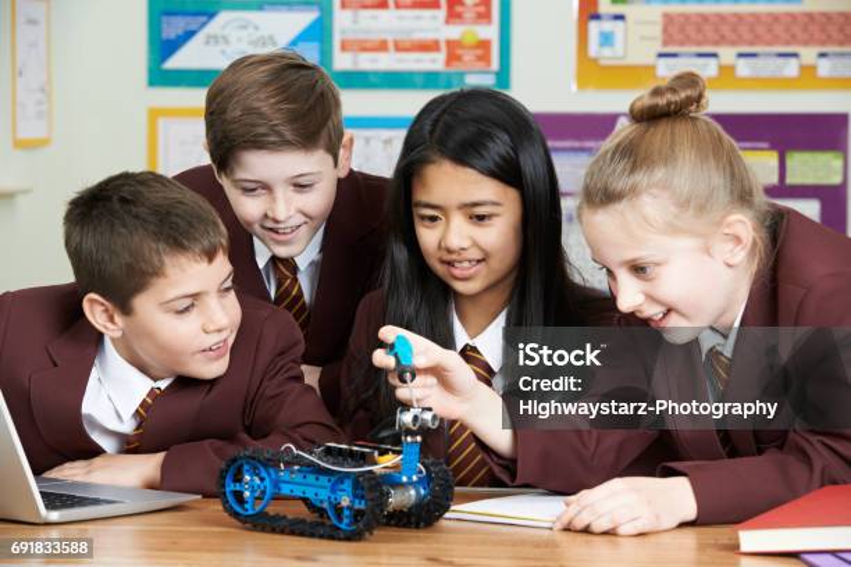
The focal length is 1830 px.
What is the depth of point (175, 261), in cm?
219.3
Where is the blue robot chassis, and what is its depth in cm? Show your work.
Pixel: (344, 478)
Endpoints: (224, 506), (441, 462)
Span in pixels = √((441 − 224)² + (506 − 462)²) = 221 px
Physical span ≈ 22.0 cm
Depth = focal length × physical span ÷ span in pixels = 1830 × 22.0 ÷ 221 = 182.2 cm
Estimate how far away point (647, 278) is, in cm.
201.3
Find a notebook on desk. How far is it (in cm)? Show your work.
Pixel: (513, 510)
Endpoints: (444, 516), (563, 507)
Span in pixels = √((563 − 444)² + (516 − 507)²) = 119 px
Physical span ≈ 12.5 cm
Depth = focal length × physical span ÷ span in pixels = 1830 × 12.5 ÷ 119 = 192.2 cm
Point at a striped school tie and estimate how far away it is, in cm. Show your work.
Pixel: (463, 437)
Endpoints: (466, 485), (474, 346)
Span in pixels = √((474 − 466)² + (485 − 346)²) = 139 px
Physical span ≈ 16.6 cm
Depth = focal length × physical span ÷ span in pixels = 1830 × 16.6 ÷ 139 = 218.5 cm
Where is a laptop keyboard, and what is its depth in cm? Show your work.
Pixel: (71, 500)
Endpoints: (42, 499), (120, 500)
Span in pixels = √((120 − 42)² + (500 − 499)²) = 78 px
Physical span ≈ 8.2 cm
Depth = focal length × physical span ÷ span in pixels = 1830 × 8.2 ÷ 78 = 192.4 cm
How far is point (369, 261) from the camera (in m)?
2.613
